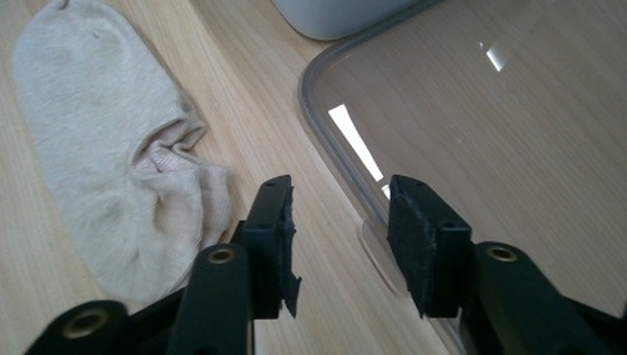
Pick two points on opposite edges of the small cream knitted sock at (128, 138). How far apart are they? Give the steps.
True size ≈ 9.0 cm
Opposite edges: (45, 177), (194, 109)
Size in pixels = √((194 - 45)² + (177 - 109)²) = 164 px
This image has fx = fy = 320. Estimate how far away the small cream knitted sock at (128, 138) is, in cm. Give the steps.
Depth = focal length × true size / size in pixels = 320 × 9.0 / 164 = 17.6 cm
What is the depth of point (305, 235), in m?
0.168
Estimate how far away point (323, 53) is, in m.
0.196
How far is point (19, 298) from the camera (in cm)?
16.0
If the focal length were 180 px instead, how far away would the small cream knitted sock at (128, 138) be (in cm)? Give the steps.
Depth = focal length × true size / size in pixels = 180 × 9.0 / 164 = 9.9 cm
